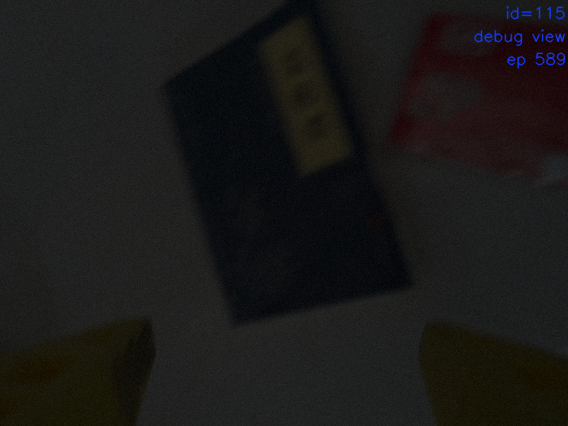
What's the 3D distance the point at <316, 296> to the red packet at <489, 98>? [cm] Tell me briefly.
Roughly 14 cm.
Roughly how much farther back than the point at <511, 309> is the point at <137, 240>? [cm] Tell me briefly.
9 cm.
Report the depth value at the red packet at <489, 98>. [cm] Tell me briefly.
Approximately 18 cm.
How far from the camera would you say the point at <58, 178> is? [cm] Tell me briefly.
31 cm or so.
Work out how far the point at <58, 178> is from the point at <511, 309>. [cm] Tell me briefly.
I get 36 cm.
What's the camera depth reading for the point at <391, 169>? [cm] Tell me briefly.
Somewhere near 21 cm.
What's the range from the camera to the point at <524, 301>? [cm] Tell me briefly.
18 cm from the camera.
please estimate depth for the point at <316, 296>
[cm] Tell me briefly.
Around 21 cm.
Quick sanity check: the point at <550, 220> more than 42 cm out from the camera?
No
